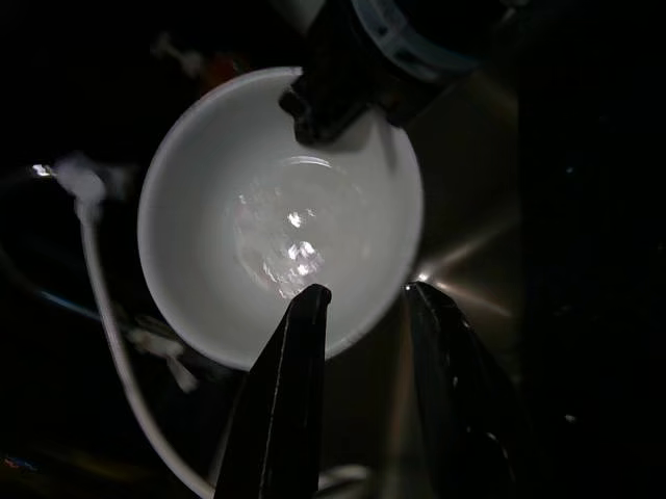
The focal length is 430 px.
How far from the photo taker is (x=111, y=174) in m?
0.384

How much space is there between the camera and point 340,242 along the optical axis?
214 millimetres

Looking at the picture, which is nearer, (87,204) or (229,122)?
(229,122)

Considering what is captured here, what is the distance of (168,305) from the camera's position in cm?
19.1

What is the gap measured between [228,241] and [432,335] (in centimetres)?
15.9

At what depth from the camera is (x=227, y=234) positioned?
0.223 meters

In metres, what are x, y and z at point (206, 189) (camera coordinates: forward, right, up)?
(0.217, -0.066, 0.029)

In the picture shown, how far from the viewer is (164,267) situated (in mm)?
200

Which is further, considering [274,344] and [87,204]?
[87,204]

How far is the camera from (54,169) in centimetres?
36.9

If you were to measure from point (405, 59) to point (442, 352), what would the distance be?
4.41 inches

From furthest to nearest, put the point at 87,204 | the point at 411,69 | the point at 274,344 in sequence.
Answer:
the point at 87,204, the point at 411,69, the point at 274,344

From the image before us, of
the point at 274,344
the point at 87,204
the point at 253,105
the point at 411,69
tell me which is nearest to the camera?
the point at 274,344

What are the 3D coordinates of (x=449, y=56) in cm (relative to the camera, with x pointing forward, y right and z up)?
(14.5, 3.9, 6.5)

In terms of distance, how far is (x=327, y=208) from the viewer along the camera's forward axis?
217mm

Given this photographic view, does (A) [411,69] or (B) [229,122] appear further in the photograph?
(B) [229,122]

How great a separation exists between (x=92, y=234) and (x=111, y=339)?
94 mm

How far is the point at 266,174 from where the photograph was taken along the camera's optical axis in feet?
0.726

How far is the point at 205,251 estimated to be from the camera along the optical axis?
217 millimetres

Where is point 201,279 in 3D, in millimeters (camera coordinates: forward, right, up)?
(211, -66, -16)

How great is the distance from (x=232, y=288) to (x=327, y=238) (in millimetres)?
54

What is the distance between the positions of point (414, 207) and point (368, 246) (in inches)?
1.29

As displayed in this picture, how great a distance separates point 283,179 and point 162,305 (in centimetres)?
8.5
